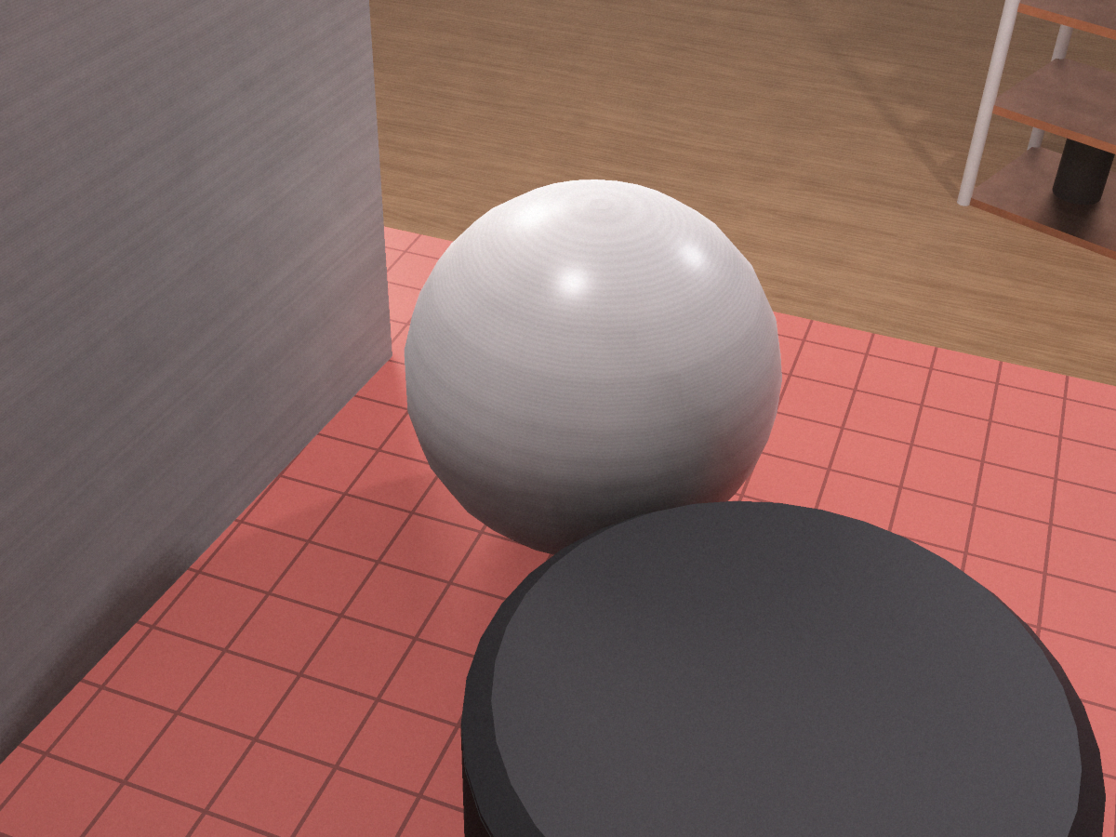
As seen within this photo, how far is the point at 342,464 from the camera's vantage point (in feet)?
0.862

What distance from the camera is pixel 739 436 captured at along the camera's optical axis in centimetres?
21.3

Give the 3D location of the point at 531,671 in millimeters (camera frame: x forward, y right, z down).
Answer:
(176, -4, 34)

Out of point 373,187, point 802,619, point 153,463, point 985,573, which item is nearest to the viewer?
point 802,619

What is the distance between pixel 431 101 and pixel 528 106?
164 millimetres

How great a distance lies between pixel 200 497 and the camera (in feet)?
0.774

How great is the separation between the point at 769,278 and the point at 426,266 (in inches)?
59.52

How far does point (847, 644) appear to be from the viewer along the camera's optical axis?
181mm

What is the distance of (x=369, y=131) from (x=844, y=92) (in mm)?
2152

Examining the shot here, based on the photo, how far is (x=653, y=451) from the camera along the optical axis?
20.4cm

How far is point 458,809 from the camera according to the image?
200 millimetres

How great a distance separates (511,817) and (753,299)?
9.6cm

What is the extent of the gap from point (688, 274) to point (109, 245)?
0.088m

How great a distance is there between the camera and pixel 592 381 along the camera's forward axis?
20.0cm

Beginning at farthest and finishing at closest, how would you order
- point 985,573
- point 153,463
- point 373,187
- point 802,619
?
1. point 373,187
2. point 985,573
3. point 153,463
4. point 802,619

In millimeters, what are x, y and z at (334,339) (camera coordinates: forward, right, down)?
(266, -45, -16)

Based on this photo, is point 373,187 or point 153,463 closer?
point 153,463

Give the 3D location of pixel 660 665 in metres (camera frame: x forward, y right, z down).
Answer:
(0.178, 0.014, 0.034)

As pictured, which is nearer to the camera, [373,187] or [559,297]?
[559,297]

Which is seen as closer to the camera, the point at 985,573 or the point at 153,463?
the point at 153,463

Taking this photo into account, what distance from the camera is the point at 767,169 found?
204.3cm

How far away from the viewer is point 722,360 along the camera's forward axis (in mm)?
206

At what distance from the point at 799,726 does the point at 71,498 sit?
11.5 cm
